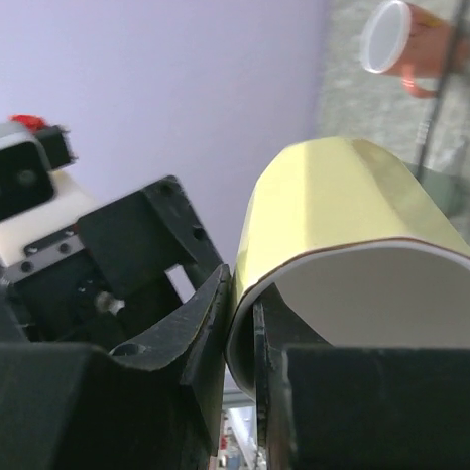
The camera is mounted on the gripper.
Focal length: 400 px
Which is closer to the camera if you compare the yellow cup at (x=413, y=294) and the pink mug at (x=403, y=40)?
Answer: The closer one is the yellow cup.
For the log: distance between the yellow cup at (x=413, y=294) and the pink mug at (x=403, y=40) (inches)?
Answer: That's roughly 15.3 in.
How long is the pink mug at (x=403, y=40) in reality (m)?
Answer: close to 0.110 m
